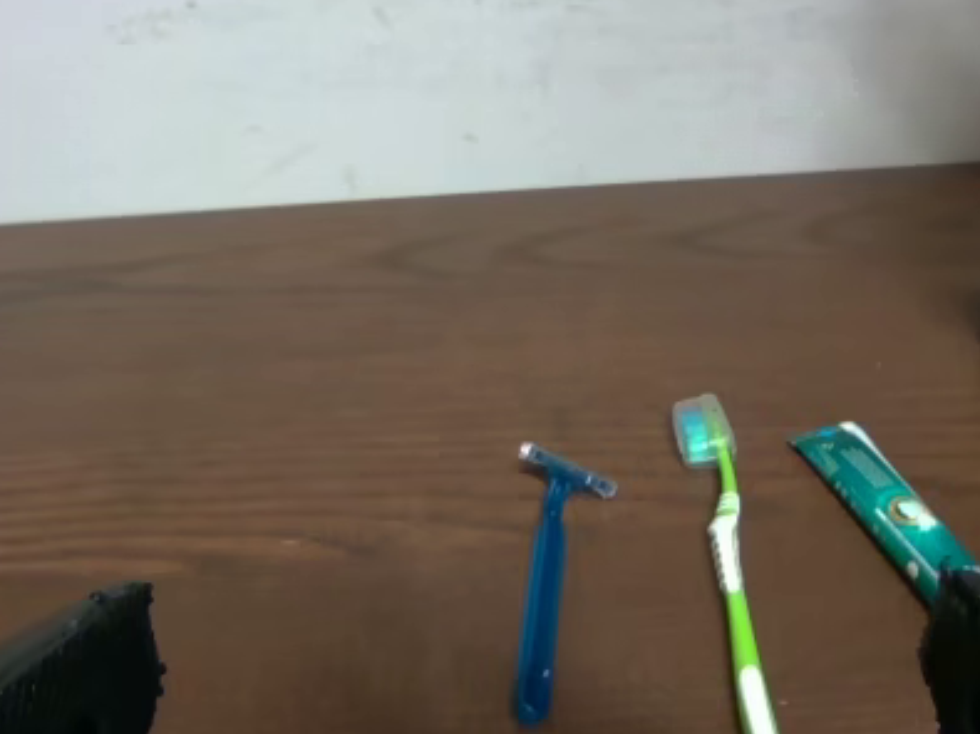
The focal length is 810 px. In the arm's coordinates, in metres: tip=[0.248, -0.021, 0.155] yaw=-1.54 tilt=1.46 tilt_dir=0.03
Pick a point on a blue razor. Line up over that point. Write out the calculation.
Blue razor: pixel (571, 479)
Where the gripper would land: below the picture
Offset right in the picture ≈ 0.021 m
Offset up in the picture ≈ 0.199 m
Picture right, in the arm's axes = (cos(yaw), sin(yaw)) = (cos(-1.54), sin(-1.54)) = (0.031, -1.000)
Picture up, in the arm's axes = (-sin(yaw), cos(yaw)) = (1.000, 0.031)
Move = offset right × picture right + offset up × picture up = 0.021 × (0.031, -1.000) + 0.199 × (1.000, 0.031) = (0.200, -0.015) m
New position = tip + move = (0.248, -0.021) + (0.200, -0.015) = (0.448, -0.036) m
Length of the move = √(0.200² + (-0.015)²) = 0.201 m
Lined up before moving (within 0.02 m)? 0.201 ≥ 0.02, so no
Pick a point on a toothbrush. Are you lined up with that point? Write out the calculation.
Toothbrush: pixel (703, 432)
Where the gripper would land: below the picture
Offset right in the picture ≈ 0.080 m
Offset up in the picture ≈ 0.218 m
Picture right, in the arm's axes = (cos(yaw), sin(yaw)) = (cos(-1.54), sin(-1.54)) = (0.031, -1.000)
Picture up, in the arm's axes = (-sin(yaw), cos(yaw)) = (1.000, 0.031)
Move = offset right × picture right + offset up × picture up = 0.080 × (0.031, -1.000) + 0.218 × (1.000, 0.031) = (0.220, -0.073) m
New position = tip + move = (0.248, -0.021) + (0.220, -0.073) = (0.468, -0.094) m
Length of the move = √(0.220² + (-0.073)²) = 0.232 m
Lined up (within 0.02 m)? 0.232 ≥ 0.02, so no
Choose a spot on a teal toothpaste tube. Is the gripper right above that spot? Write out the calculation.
Teal toothpaste tube: pixel (924, 551)
Where the gripper would land: below the picture
Offset right in the picture ≈ 0.148 m
Offset up in the picture ≈ 0.145 m
Picture right, in the arm's axes = (cos(yaw), sin(yaw)) = (cos(-1.54), sin(-1.54)) = (0.031, -1.000)
Picture up, in the arm's axes = (-sin(yaw), cos(yaw)) = (1.000, 0.031)
Move = offset right × picture right + offset up × picture up = 0.148 × (0.031, -1.000) + 0.145 × (1.000, 0.031) = (0.150, -0.144) m
New position = tip + move = (0.248, -0.021) + (0.150, -0.144) = (0.398, -0.165) m
Length of the move = √(0.150² + (-0.144)²) = 0.208 m
Lined up (within 0.02 m)? 0.208 ≥ 0.02, so no
